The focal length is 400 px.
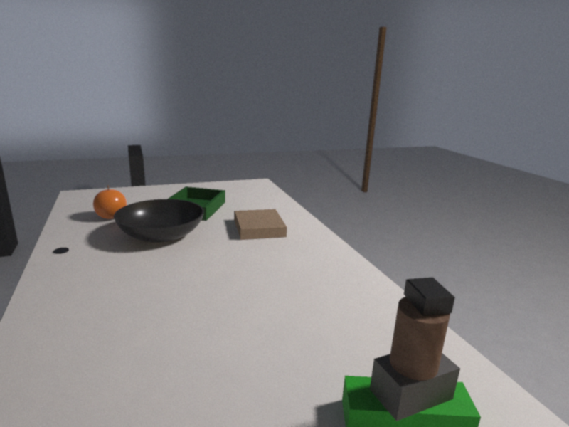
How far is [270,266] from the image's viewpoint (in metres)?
0.638

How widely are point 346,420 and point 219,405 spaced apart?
11.8 cm

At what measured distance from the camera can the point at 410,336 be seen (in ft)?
1.047

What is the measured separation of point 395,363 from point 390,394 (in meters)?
0.026

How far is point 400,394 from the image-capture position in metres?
0.322

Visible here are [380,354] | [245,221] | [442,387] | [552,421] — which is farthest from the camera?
[245,221]

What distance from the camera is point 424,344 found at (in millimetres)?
316

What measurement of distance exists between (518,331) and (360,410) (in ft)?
6.199

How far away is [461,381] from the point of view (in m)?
0.418

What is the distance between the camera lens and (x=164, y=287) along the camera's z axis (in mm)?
567

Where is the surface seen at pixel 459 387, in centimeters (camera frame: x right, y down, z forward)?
(16.1, 16.0, 36.9)

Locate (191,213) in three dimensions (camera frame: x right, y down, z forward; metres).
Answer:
(-0.180, 0.001, 0.776)

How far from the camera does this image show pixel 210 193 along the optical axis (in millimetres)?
917

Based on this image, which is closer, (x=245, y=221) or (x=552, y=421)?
(x=552, y=421)

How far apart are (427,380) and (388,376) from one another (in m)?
0.031

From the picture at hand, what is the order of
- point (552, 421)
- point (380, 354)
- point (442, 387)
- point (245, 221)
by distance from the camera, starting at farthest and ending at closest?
point (245, 221) → point (380, 354) → point (552, 421) → point (442, 387)

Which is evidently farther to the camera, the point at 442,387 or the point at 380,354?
the point at 380,354

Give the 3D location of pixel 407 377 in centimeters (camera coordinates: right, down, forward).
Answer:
(10.1, 13.5, 33.1)

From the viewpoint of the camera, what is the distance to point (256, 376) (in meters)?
0.412

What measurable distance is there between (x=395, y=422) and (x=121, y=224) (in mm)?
511

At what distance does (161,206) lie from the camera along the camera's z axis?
2.597ft

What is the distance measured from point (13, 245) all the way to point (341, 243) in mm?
2424
